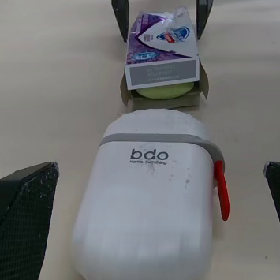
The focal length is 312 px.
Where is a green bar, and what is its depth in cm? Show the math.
Pixel: (163, 90)
Opposite edges: (141, 95), (192, 89)
Size in pixels = √((192 − 141)² + (95 − 89)²) = 51 px
Physical size ≈ 3.9 cm
Distance = focal length × physical size ÷ size in pixels = 312 × 3.9 ÷ 51 = 23.9 cm
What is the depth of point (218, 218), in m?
0.164
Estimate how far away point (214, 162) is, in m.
0.166
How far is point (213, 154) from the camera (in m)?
0.164
